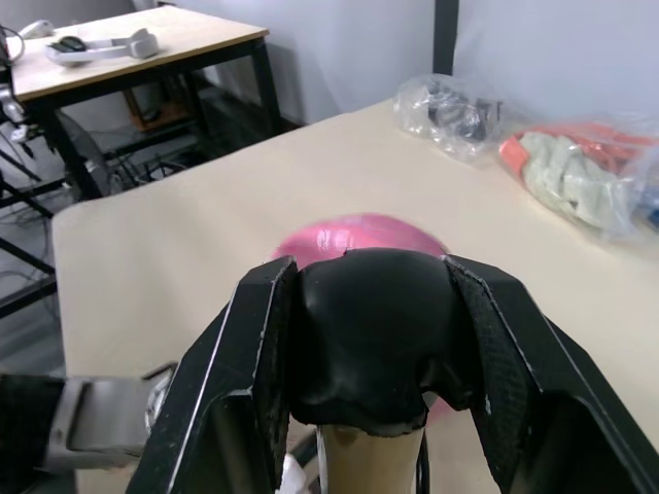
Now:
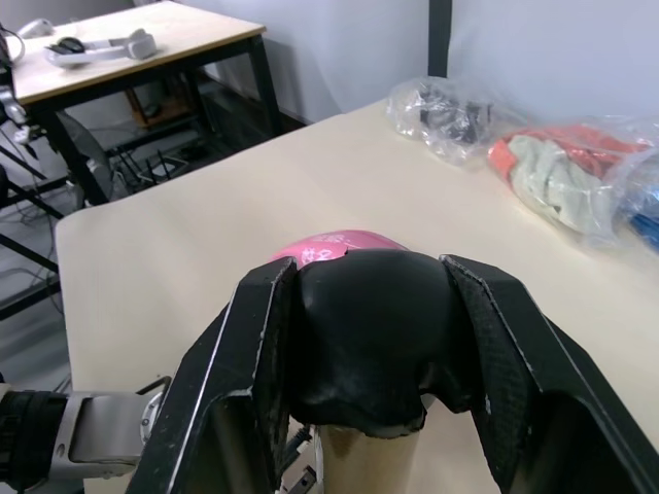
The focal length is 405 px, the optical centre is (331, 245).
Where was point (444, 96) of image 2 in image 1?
[453, 92]
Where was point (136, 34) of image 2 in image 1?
[138, 34]
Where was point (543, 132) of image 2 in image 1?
[555, 128]
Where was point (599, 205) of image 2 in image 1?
[619, 198]
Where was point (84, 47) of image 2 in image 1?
[86, 46]
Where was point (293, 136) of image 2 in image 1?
[295, 135]
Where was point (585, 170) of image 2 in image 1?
[600, 166]
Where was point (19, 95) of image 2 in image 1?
[17, 92]
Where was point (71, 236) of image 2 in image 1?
[68, 231]
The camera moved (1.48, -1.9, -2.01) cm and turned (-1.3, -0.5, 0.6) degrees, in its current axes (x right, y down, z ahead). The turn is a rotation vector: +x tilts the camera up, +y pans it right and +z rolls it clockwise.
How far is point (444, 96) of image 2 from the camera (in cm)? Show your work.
In image 1: (453, 92)
Lens distortion: small
With the camera's turn undone = (453, 92) rotated by (1.3, 0.5, -0.6) degrees = (456, 80)
Disparity in y = 80 - 96 = -16 px
Pixels from centre = 80 - 245 = -165 px
Depth = (focal length × move down - pixels from centre × move ahead) / disparity = (405 × (-1.9) - (-165) × (-2.01)) / (-16) = (-769.5 - 331.65) / (-16) = -1101.15 / (-16) = 68.8 cm
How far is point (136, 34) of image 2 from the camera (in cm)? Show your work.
In image 1: (138, 34)
Lens distortion: small
With the camera's turn undone = (138, 34) rotated by (1.3, 0.5, -0.6) degrees = (138, 25)
Disparity in y = 25 - 34 = -9 px, too small to triangulate
Depth ≈ 124.1 cm
